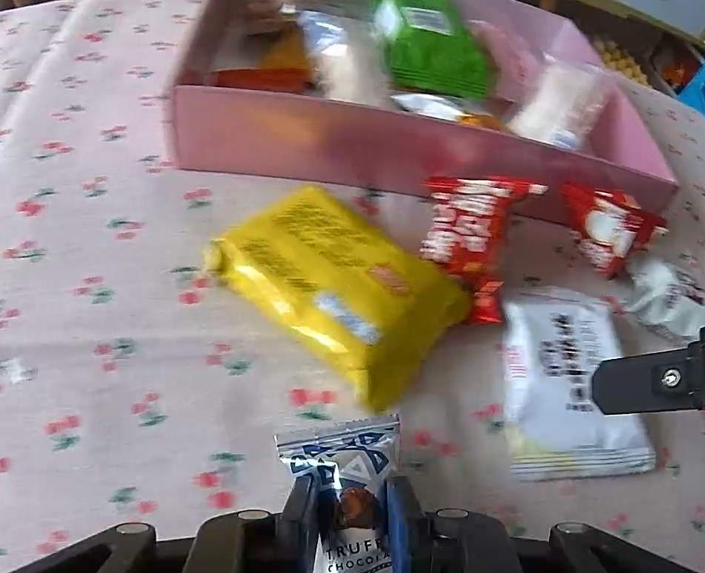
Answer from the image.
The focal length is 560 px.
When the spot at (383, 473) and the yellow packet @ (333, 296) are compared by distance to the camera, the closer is the spot at (383, 473).
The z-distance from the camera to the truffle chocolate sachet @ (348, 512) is 0.131 m.
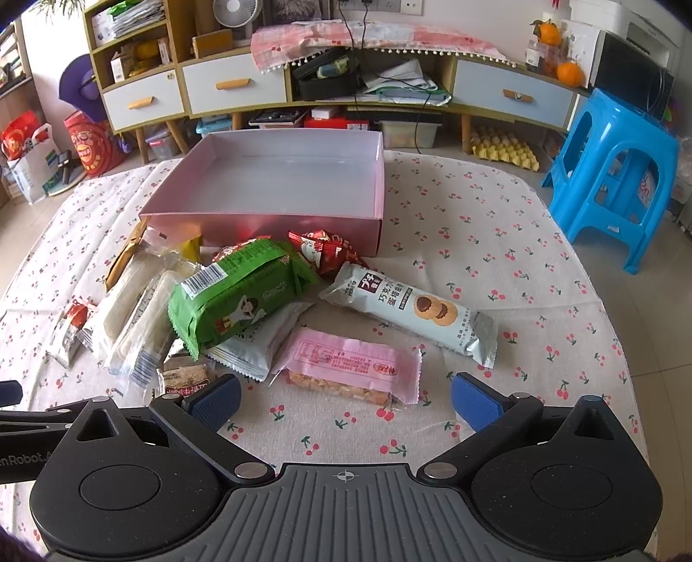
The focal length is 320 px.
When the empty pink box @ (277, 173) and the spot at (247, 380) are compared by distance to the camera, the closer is the spot at (247, 380).
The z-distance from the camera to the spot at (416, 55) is 0.861 m.
